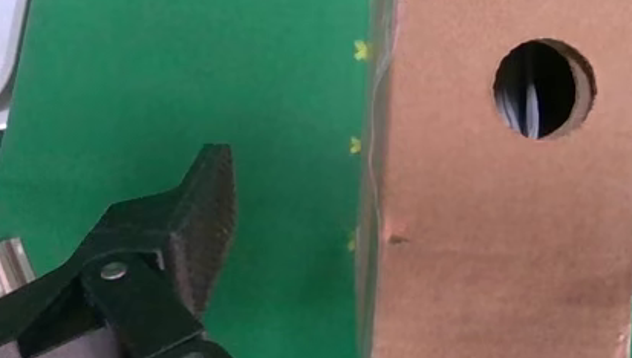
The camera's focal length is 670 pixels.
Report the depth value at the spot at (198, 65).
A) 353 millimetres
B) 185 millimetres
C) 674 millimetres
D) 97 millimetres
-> A
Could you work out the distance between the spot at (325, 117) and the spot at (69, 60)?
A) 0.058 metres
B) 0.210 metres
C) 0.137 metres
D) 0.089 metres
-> C
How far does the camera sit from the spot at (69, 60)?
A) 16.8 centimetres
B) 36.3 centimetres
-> B
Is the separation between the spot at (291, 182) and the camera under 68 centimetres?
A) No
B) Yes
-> B
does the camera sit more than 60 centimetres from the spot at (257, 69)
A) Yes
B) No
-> B
